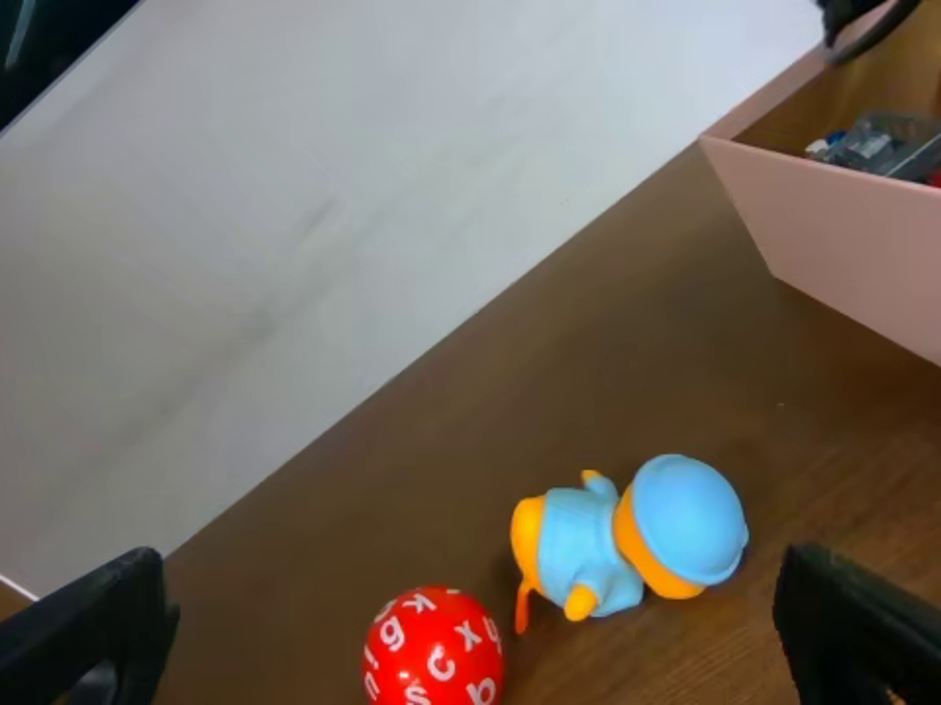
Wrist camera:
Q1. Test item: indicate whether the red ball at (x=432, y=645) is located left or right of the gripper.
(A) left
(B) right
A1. A

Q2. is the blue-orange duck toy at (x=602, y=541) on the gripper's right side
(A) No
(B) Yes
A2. B

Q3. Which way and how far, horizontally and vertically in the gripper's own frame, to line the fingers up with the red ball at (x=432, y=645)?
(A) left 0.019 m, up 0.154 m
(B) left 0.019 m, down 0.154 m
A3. B

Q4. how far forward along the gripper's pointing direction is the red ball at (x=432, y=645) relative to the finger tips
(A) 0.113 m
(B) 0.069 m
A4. A

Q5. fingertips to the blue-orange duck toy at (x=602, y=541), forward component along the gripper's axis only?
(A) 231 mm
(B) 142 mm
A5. B

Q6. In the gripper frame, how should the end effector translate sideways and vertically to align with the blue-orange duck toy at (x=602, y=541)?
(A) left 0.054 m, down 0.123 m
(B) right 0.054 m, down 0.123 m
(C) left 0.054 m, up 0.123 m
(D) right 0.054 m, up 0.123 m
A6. B

